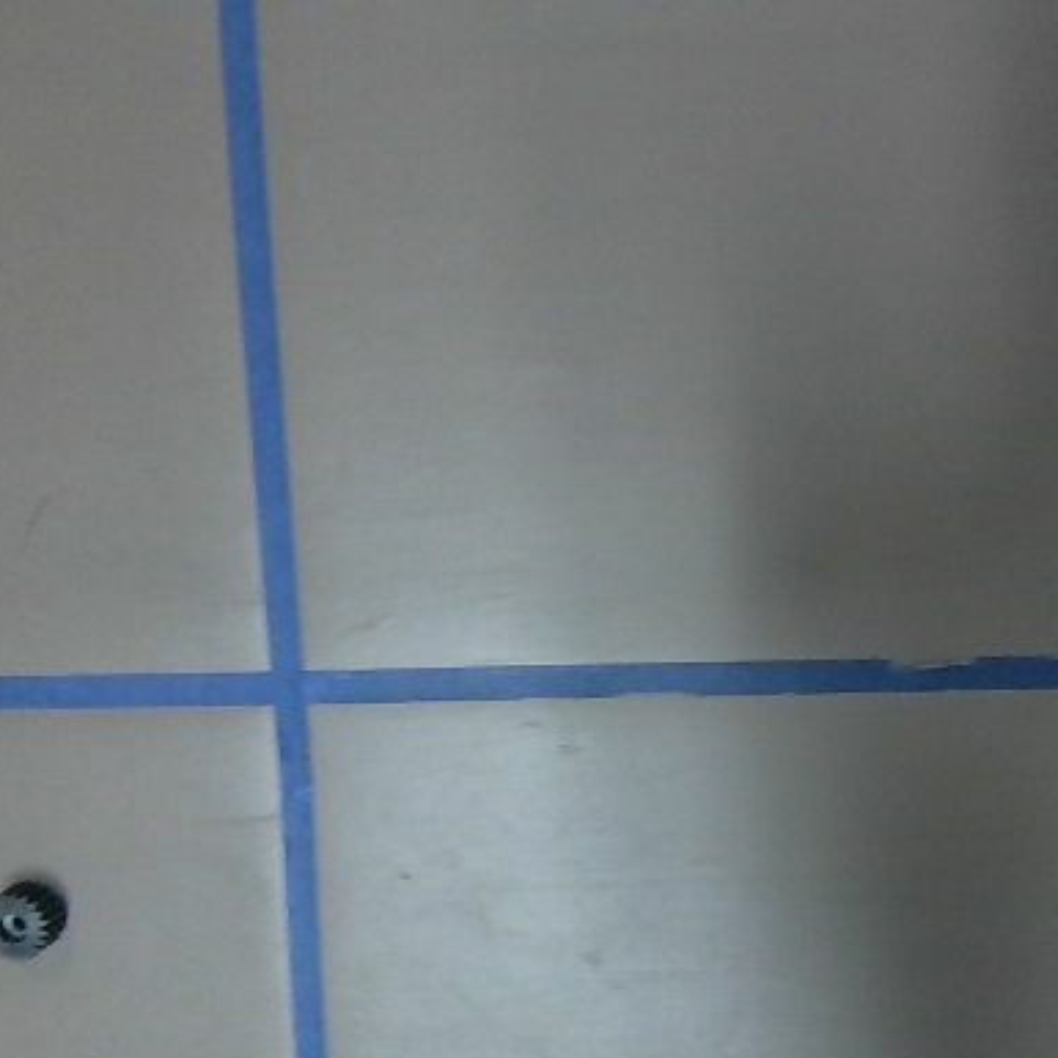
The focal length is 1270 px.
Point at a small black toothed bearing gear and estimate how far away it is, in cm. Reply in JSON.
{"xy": [20, 919], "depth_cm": 38.7}
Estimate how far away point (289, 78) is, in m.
0.34
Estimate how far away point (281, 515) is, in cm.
36.8
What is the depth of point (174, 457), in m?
0.36
